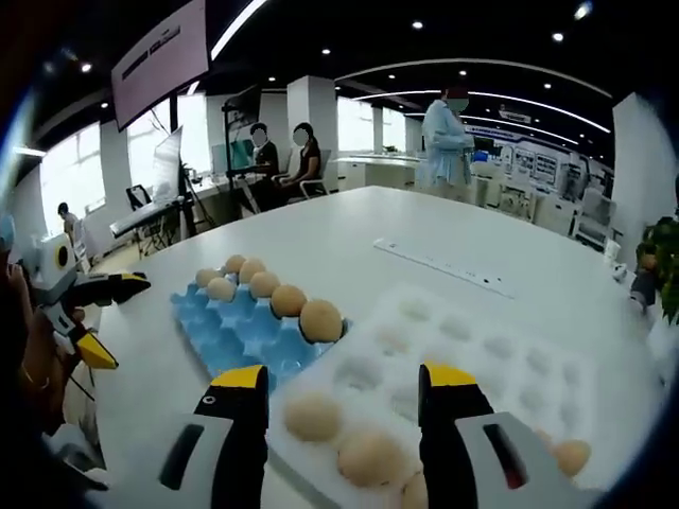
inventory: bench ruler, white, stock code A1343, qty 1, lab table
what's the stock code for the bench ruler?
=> A1343
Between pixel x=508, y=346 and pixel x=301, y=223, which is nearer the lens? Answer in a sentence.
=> In this photo, of pixel x=301, y=223 and pixel x=508, y=346, the one closer to the camera is pixel x=508, y=346.
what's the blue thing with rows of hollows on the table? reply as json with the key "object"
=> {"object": "egg tray"}
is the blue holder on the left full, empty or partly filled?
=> partly filled
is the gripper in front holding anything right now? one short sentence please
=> no, its jaws are apart and it isn't holding anything.
